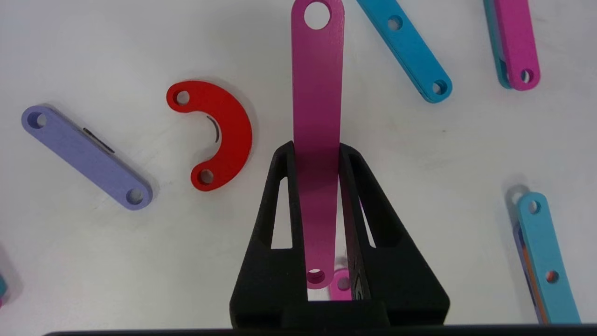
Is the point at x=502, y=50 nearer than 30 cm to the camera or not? yes
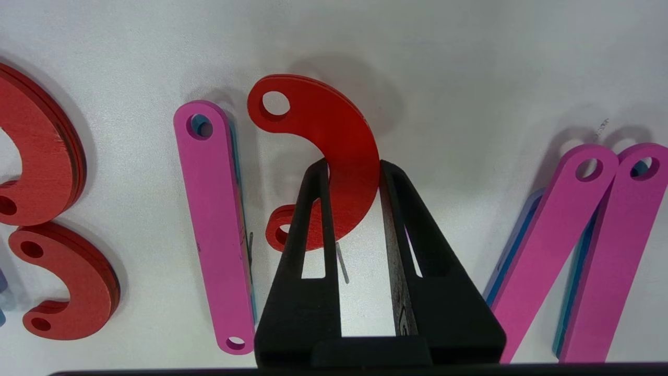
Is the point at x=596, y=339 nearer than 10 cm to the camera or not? no
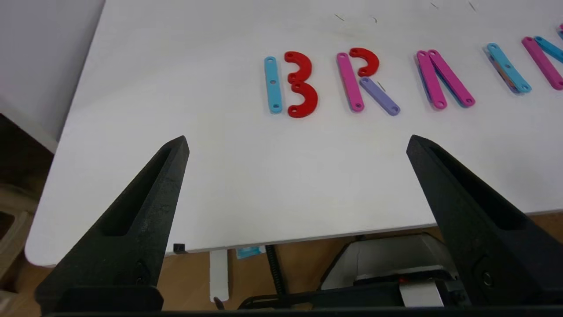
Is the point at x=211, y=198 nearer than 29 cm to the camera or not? no
